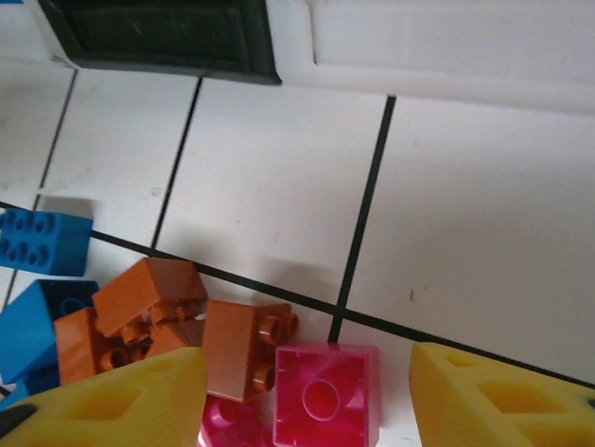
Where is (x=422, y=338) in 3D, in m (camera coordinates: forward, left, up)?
(0.132, -0.044, -0.041)

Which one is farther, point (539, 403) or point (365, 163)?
point (365, 163)

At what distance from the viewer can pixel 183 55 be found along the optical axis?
0.505 ft

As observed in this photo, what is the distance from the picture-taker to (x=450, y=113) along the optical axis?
0.462ft

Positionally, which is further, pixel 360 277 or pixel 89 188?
pixel 89 188

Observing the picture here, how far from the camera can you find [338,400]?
0.117 m

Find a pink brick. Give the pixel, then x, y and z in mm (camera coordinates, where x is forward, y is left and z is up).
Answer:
(328, 396), at (122, -10, -57)

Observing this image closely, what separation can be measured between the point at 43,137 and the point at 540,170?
269mm

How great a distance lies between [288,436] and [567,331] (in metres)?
0.095

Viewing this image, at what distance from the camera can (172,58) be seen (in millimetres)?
157

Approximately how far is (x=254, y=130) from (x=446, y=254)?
100mm

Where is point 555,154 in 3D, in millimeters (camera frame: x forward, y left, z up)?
(125, -87, 23)

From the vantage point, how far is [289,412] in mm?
124

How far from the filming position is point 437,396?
0.074 m

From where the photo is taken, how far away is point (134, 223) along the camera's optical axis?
19.3 cm

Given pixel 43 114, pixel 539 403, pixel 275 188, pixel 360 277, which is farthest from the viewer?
pixel 43 114

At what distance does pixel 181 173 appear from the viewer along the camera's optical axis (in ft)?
0.611

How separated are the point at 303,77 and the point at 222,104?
63 mm
